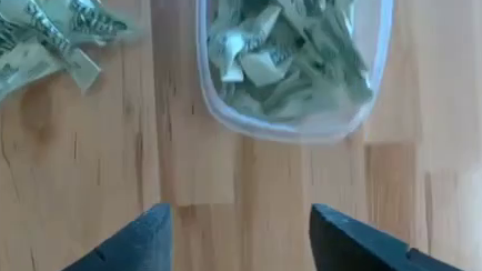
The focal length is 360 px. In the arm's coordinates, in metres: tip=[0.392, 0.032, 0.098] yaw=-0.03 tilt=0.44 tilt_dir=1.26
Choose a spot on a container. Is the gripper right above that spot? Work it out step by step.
Container: at (324, 127)
Going straight down, the gripper lands at: (205, 198)
Gap right in the image ≈ 0.057 m
Gap up in the image ≈ 0.038 m
Image right, in the arm's axes = (cos(yaw), sin(yaw)) = (cos(-0.03), sin(-0.03)) = (1.000, -0.030)
Image up, in the arm's axes = (-sin(yaw), cos(yaw)) = (0.030, 1.000)
Move = gap right × image right + gap up × image up = 0.057 × (1.000, -0.030) + 0.038 × (0.030, 1.000) = (0.058, 0.036) m
Goal = tip + move = (0.392, 0.032) + (0.058, 0.036) = (0.450, 0.068) m
Distance to move = √(0.058² + 0.036²) = 0.068 m
Lined up (within 0.02 m)? 0.068 ≥ 0.02, so no
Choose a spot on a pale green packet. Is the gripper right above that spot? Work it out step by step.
Pale green packet: at (90, 22)
Going straight down, the gripper lands at: (205, 198)
Gap right in the image ≈ -0.063 m
Gap up in the image ≈ 0.094 m
Image right, in the arm's axes = (cos(yaw), sin(yaw)) = (cos(-0.03), sin(-0.03)) = (1.000, -0.030)
Image up, in the arm's axes = (-sin(yaw), cos(yaw)) = (0.030, 1.000)
Move = gap right × image right + gap up × image up = -0.063 × (1.000, -0.030) + 0.094 × (0.030, 1.000) = (-0.060, 0.096) m
Goal = tip + move = (0.392, 0.032) + (-0.060, 0.096) = (0.332, 0.128) m
Distance to move = √((-0.060)² + 0.096²) = 0.113 m
Lined up (within 0.02 m)? 0.113 ≥ 0.02, so no
